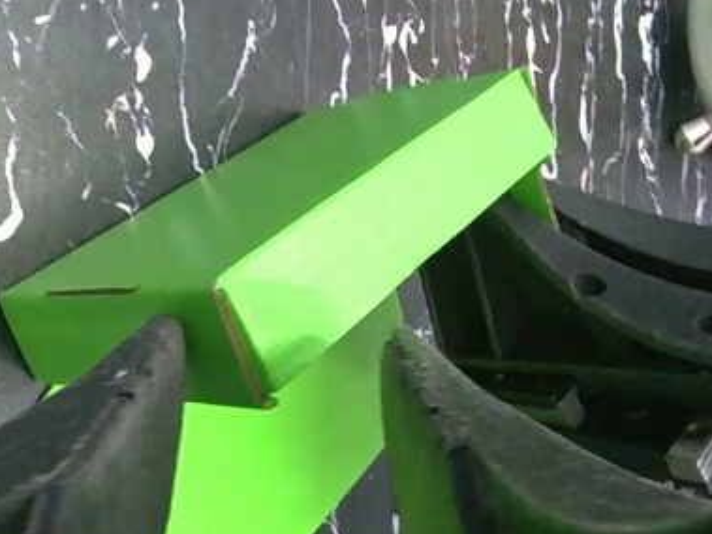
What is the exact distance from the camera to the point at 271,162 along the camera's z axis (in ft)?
0.698

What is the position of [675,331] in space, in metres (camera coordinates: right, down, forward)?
(0.079, 0.016, 0.210)

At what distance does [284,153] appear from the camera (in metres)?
0.218

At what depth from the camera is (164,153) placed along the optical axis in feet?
0.740

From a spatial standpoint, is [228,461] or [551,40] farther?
[551,40]

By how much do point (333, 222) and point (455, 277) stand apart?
0.114 metres

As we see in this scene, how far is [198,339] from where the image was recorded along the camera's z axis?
0.146 meters

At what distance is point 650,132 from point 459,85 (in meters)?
0.387

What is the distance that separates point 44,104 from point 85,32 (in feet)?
0.077

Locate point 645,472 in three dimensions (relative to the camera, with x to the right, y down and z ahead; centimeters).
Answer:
(7.5, 5.3, 22.0)

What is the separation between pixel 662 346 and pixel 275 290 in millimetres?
113

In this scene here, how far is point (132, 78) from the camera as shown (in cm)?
21.6

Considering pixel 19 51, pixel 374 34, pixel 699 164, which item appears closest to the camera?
pixel 19 51

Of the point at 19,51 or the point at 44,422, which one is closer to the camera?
the point at 44,422

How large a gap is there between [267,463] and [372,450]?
0.054 metres

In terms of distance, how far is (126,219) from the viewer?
0.215 meters

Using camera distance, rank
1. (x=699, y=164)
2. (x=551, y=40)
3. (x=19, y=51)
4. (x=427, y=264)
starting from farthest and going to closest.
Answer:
(x=699, y=164), (x=551, y=40), (x=427, y=264), (x=19, y=51)

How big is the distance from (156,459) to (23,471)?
0.176 ft

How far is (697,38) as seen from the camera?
569mm

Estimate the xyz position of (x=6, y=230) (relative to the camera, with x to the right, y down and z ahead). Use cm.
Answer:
(-8.3, -0.9, 18.7)

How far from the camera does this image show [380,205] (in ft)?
0.562

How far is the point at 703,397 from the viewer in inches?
8.31

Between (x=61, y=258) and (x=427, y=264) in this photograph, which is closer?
(x=61, y=258)
